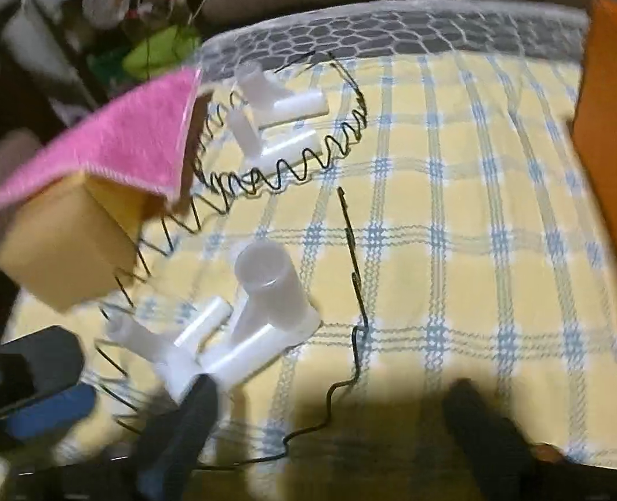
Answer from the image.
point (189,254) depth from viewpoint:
7.4 inches
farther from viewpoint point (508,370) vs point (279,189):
point (279,189)
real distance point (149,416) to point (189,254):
3.5 inches
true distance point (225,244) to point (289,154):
2.5 inches
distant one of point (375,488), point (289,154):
point (289,154)
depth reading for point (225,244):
7.3 inches
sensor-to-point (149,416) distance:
5.5 inches
